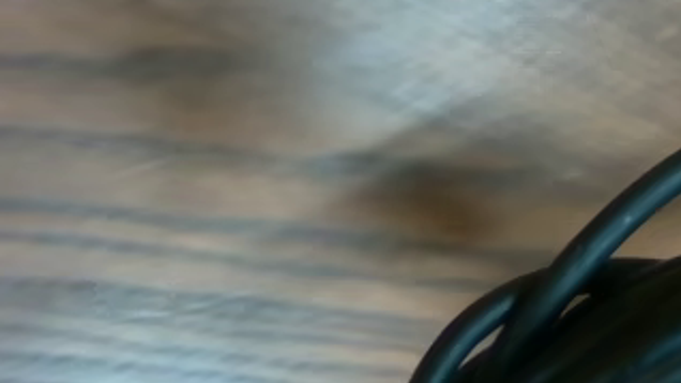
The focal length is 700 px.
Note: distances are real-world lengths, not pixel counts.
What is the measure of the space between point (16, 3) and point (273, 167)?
5.8 centimetres

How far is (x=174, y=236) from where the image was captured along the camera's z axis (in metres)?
0.160

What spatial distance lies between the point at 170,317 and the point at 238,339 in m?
0.016

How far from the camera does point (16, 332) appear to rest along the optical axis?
0.160 metres

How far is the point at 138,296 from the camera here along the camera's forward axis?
161 mm

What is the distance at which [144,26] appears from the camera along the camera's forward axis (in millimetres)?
153

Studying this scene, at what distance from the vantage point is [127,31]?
0.153 meters

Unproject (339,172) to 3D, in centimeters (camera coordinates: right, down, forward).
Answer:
(0.0, -0.4, 16.1)

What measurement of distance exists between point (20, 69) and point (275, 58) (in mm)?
50

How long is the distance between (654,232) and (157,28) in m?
0.127

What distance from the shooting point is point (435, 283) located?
0.168 metres

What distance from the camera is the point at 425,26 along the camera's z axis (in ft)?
0.518

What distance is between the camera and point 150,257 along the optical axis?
0.160 m

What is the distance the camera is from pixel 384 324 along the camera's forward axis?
16.8cm

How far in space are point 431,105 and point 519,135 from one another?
0.023 m

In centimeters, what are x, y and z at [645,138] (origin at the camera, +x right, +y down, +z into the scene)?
(7.7, -1.4, 16.7)

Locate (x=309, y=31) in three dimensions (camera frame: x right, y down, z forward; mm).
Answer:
(-6, -34, 156)

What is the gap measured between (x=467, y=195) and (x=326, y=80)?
1.66 inches
